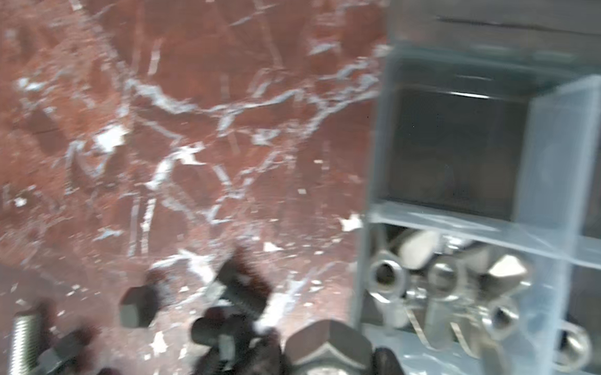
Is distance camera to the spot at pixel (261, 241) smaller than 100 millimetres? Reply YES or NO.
NO.
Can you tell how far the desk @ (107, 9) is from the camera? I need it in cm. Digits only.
21.8
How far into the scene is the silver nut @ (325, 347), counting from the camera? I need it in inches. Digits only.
3.5
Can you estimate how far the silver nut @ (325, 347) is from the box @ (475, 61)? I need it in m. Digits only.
0.112
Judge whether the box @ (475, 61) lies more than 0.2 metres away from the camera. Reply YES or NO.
NO.
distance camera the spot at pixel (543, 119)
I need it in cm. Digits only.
15.1
